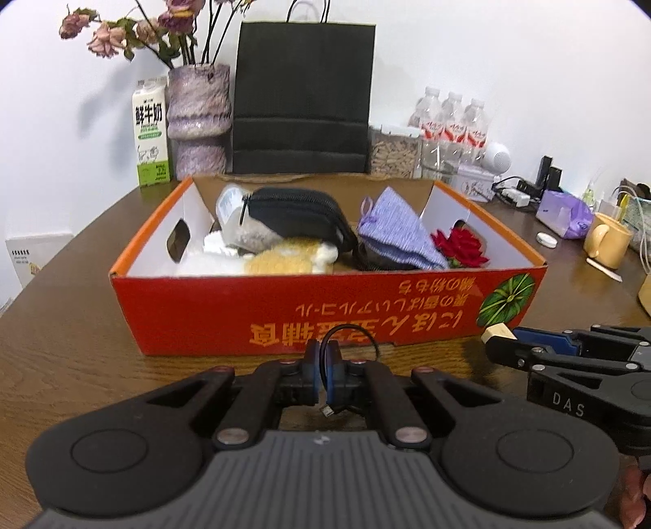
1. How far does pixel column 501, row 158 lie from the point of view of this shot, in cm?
Seen from the camera, pixel column 501, row 158 lies at a depth of 62.5 cm.
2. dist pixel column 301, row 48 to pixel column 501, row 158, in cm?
The estimated distance from pixel column 501, row 158 to pixel column 301, row 48 is 53.2 cm.
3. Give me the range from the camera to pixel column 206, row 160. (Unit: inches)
The depth of pixel column 206, row 160 is 21.9 in.
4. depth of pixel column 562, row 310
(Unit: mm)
The range from the camera to pixel column 562, row 310 is 279 mm.
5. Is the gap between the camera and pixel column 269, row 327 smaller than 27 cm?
Yep.
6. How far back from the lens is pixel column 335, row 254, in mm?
From where the picture was taken, pixel column 335, row 254 is about 256 mm away.
